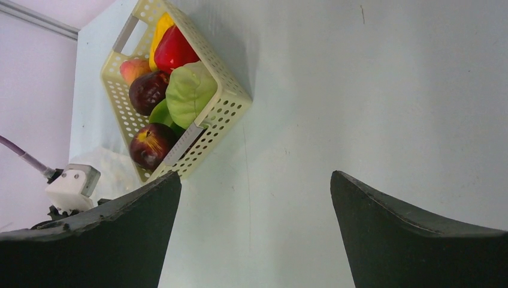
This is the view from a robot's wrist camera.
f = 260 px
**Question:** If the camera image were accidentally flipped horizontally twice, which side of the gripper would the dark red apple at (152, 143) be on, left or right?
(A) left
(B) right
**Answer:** A

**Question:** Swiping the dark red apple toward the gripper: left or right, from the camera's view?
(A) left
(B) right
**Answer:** B

